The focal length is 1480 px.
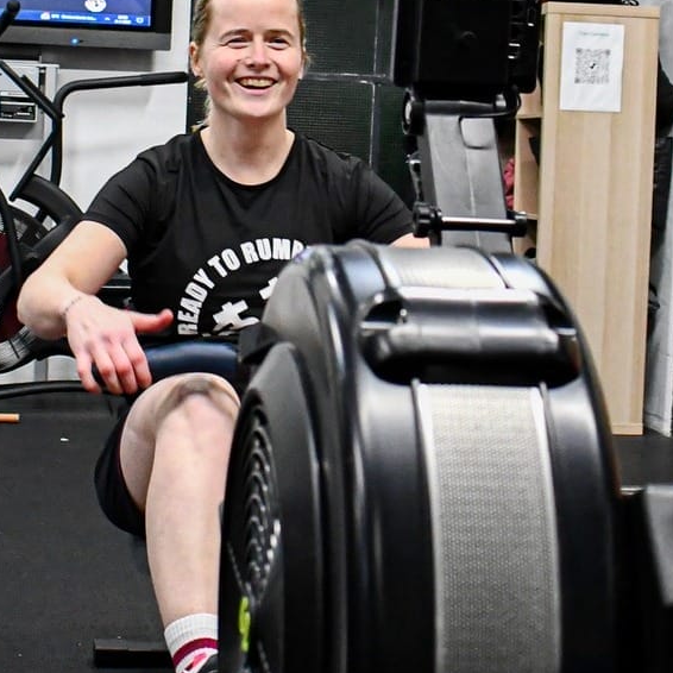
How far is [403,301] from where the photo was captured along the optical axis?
0.87 meters

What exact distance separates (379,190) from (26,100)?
121 inches

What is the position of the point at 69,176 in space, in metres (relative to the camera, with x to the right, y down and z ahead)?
(-0.88, -0.53, 4.93)

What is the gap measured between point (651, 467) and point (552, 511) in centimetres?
312

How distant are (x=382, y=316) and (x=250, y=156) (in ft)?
3.54

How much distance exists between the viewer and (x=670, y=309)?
4507 millimetres

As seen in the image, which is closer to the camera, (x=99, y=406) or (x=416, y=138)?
(x=416, y=138)

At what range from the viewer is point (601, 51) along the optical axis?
435 centimetres

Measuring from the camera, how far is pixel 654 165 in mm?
4465

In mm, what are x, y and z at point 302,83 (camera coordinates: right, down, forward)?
(-114, -854, 5042)

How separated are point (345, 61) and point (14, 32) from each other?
3.55 ft

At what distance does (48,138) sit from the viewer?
4.45 m

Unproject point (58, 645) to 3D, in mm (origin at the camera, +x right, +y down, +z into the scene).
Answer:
(-423, 470, 2249)

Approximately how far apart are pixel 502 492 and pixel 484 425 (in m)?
0.04

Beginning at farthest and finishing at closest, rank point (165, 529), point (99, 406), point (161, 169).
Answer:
1. point (99, 406)
2. point (161, 169)
3. point (165, 529)

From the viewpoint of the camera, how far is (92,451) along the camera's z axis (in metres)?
3.92

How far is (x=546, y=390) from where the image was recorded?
87cm

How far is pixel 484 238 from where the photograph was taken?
3.78 ft

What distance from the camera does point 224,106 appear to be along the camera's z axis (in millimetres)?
1865

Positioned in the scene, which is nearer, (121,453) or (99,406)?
(121,453)

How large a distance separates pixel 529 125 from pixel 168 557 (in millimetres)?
3272

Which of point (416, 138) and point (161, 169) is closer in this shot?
point (416, 138)

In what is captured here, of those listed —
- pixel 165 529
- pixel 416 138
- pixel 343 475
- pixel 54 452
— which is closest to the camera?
pixel 343 475
